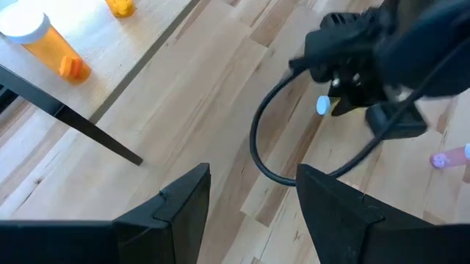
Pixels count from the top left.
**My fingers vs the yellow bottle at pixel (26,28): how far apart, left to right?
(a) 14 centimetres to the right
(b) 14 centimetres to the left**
b

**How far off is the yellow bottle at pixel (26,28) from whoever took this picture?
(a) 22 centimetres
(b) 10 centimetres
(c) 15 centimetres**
c

